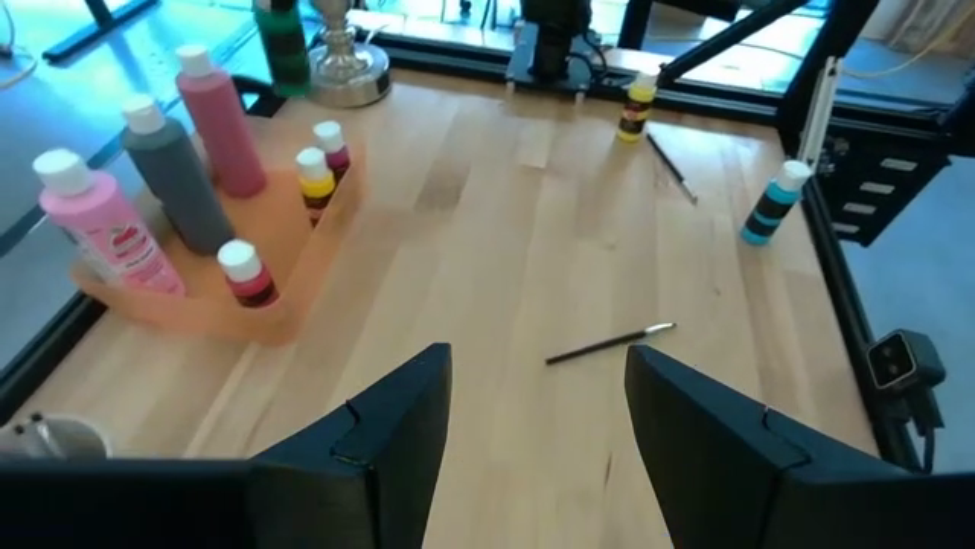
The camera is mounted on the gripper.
Operator: What is the forward (approach-axis) distance from the jaw tips to the tray located at (x=332, y=226)?
(A) 388 millimeters
(B) 661 millimeters
(C) 228 millimeters
(D) 133 millimeters
Robot: A
Operator: In the left-right direction, how far is the tray located at (x=332, y=226) from the fingers?
(A) 172 millimeters to the right
(B) 172 millimeters to the left
Robot: B
